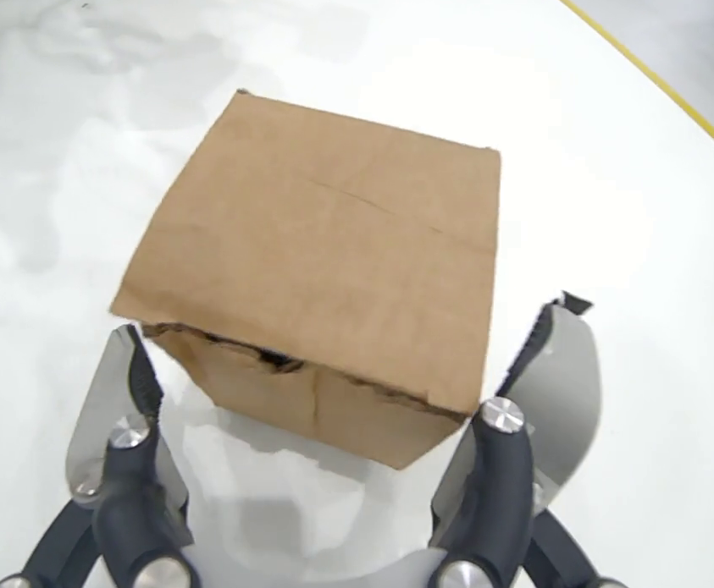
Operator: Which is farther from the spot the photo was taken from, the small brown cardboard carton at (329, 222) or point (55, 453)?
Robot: point (55, 453)
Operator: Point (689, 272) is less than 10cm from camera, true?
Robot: no
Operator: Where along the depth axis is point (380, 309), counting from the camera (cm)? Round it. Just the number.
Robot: 8
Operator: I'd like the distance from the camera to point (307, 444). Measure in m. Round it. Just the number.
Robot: 0.16
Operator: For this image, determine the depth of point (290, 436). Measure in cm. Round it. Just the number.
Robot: 16
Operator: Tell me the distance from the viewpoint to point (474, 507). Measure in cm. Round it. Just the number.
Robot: 7
